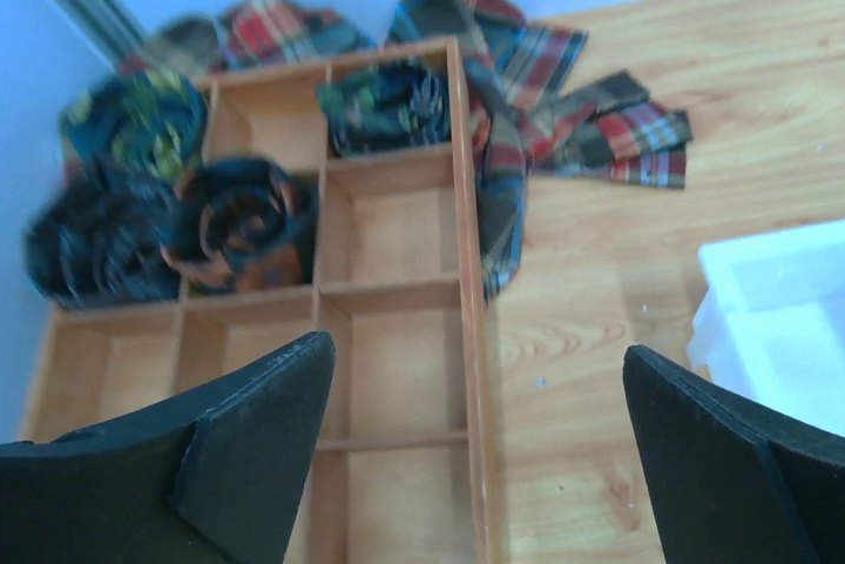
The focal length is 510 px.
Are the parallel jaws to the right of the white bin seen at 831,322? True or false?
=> false
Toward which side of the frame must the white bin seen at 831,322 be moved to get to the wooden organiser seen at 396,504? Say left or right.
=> left
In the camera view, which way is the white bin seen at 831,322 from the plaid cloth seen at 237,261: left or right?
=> right
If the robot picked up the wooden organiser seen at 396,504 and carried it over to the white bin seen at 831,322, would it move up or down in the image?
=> up
